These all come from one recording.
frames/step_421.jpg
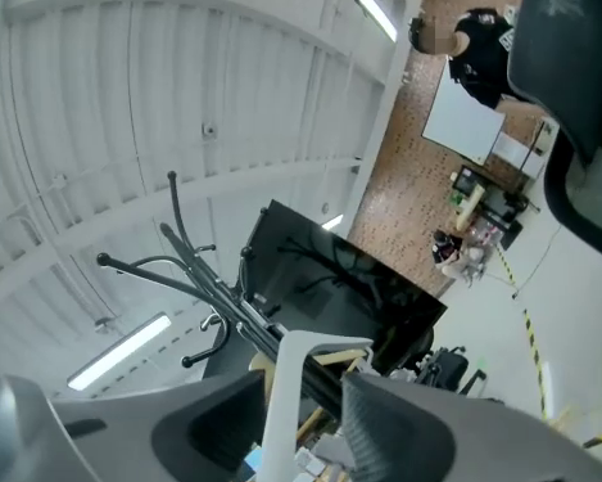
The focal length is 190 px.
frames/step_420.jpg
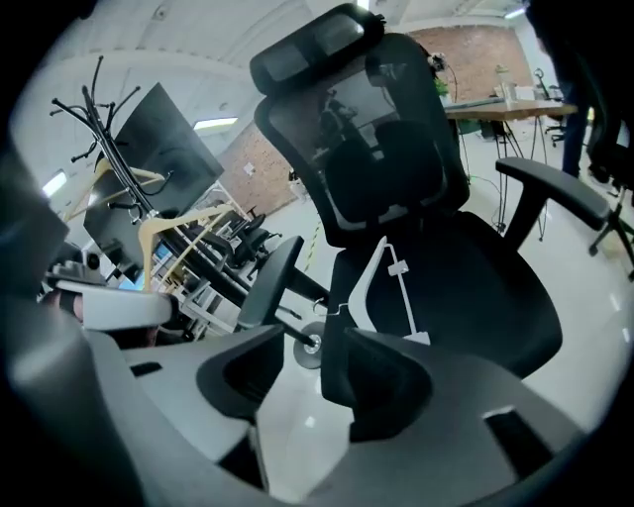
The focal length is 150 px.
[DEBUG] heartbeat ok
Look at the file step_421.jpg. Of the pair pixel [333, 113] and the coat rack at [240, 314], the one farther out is pixel [333, 113].
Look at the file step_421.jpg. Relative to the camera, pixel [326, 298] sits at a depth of 0.62 metres.
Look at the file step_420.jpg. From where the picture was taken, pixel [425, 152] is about 0.28 metres away.
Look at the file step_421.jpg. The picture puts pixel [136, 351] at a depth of 1.77 metres.
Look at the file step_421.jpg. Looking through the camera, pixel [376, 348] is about 0.53 metres away.
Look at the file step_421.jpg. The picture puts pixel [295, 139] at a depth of 2.35 metres.
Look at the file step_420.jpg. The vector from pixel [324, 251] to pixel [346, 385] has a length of 1.33 metres.
